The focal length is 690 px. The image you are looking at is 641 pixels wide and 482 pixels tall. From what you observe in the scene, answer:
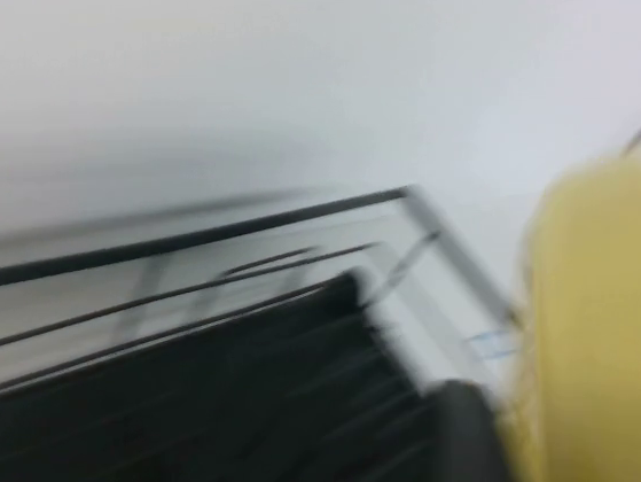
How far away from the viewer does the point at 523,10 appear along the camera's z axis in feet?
1.655

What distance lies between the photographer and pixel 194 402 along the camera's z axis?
0.473 m

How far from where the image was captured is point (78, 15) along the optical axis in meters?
0.337

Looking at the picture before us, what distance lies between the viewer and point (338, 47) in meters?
0.442

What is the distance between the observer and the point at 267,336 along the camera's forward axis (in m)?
0.545

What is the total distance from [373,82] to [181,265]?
0.193 m

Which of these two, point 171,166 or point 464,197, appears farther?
point 464,197

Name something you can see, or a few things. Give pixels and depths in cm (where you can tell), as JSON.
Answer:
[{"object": "rack", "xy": [169, 436], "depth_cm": 44.7}, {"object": "plate", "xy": [611, 356]}]

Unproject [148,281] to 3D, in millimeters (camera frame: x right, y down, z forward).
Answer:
(-128, 30, 514)

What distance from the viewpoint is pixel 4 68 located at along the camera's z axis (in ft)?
1.106

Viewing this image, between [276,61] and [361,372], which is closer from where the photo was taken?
[276,61]

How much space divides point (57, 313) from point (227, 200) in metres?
0.142

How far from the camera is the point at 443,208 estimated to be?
0.652m

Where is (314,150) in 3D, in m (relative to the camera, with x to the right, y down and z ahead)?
(-0.004, -0.065, 0.507)

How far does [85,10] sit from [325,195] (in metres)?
0.255

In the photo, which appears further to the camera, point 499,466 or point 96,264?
point 96,264

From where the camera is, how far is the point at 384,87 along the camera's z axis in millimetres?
492

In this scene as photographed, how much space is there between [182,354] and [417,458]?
0.195 meters
